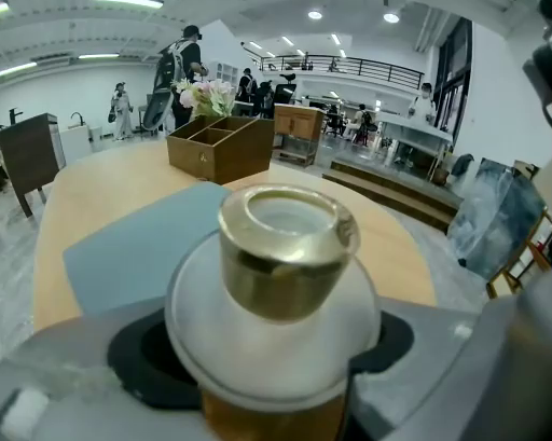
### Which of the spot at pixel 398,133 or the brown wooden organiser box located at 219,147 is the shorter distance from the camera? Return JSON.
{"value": "brown wooden organiser box located at 219,147"}

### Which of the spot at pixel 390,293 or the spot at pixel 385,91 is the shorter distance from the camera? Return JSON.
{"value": "spot at pixel 390,293"}

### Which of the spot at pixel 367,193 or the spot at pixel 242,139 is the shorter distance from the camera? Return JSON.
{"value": "spot at pixel 242,139"}

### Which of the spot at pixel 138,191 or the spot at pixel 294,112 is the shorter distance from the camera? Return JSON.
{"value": "spot at pixel 138,191"}

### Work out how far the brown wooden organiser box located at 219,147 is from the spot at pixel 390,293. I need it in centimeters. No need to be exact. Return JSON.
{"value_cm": 28}

